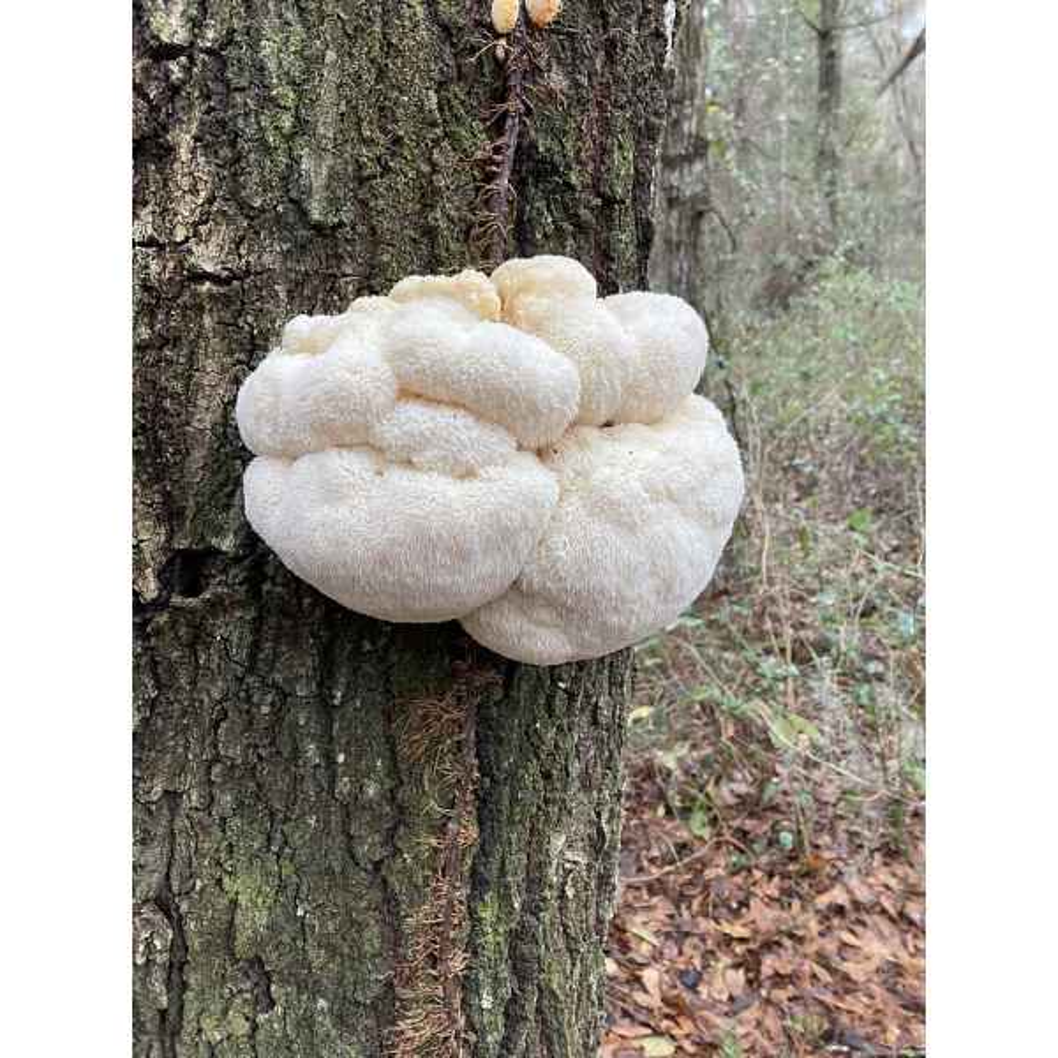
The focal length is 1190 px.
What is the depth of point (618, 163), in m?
0.652
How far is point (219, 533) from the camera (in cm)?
61.1
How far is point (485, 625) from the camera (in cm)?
58.1
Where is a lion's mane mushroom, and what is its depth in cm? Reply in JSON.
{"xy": [498, 457], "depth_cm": 55.7}
